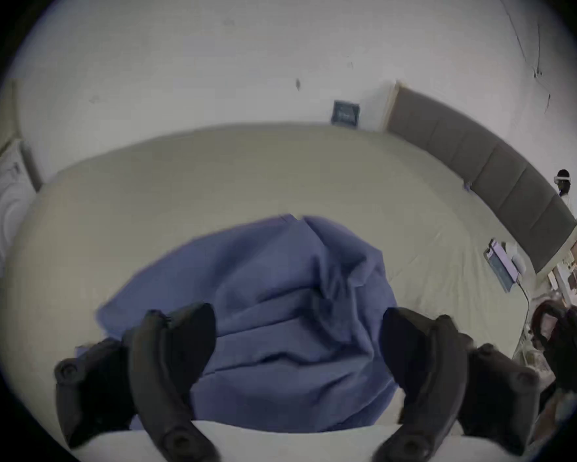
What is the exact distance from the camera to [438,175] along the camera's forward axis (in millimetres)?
620

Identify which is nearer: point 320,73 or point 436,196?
point 436,196

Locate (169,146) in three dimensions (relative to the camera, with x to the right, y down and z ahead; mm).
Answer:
(-474, -327, 593)

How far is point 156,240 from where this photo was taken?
0.273 meters

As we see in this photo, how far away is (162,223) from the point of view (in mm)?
302

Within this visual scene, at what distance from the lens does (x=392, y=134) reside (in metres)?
0.930

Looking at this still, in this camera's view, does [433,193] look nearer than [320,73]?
Yes

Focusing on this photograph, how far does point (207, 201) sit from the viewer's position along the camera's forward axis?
358 millimetres

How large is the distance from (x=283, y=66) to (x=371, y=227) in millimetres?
779

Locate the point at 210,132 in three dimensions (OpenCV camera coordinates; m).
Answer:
(-0.357, -0.441, 0.718)

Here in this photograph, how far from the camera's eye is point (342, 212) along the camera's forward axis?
0.376m

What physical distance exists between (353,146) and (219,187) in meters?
0.614

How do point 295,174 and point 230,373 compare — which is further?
point 295,174

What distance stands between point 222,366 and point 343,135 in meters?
1.029

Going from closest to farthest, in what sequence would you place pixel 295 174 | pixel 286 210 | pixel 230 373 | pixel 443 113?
pixel 230 373
pixel 286 210
pixel 295 174
pixel 443 113

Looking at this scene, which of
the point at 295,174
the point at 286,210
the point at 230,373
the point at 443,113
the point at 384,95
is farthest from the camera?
the point at 384,95

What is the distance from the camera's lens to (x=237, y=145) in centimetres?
60.2

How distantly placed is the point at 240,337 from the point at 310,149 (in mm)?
628

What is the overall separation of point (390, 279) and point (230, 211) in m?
0.309

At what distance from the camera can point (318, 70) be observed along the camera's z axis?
0.644m

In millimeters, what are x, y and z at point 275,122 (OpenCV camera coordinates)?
(-70, -516, 794)

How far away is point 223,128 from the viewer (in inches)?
28.78

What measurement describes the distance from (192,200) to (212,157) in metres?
0.227
